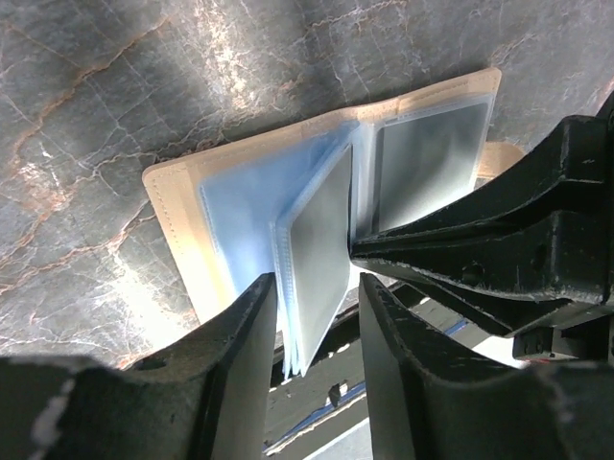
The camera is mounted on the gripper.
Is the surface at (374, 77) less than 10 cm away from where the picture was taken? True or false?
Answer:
False.
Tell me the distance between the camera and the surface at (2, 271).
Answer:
13.9 cm.
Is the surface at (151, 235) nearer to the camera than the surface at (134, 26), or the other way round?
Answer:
The surface at (134, 26).
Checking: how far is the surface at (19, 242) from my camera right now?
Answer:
13.6 cm.
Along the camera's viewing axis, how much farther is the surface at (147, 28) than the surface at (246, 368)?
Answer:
3.7 cm.
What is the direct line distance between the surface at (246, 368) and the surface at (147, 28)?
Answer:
9.8 cm.
